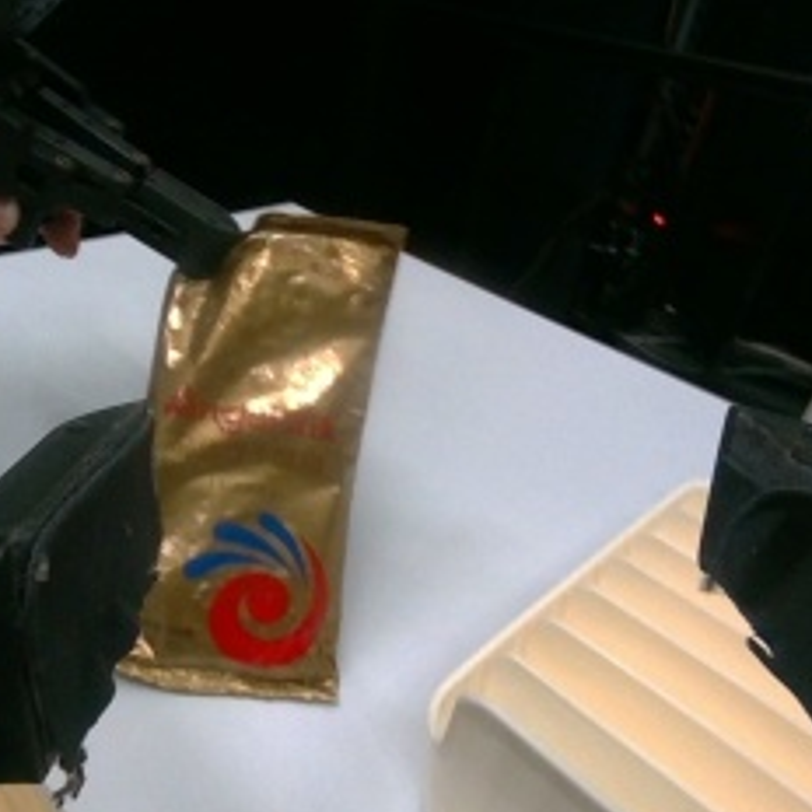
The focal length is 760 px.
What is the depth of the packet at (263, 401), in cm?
29.4
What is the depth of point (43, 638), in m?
0.069
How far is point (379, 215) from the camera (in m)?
1.810
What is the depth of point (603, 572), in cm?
30.4
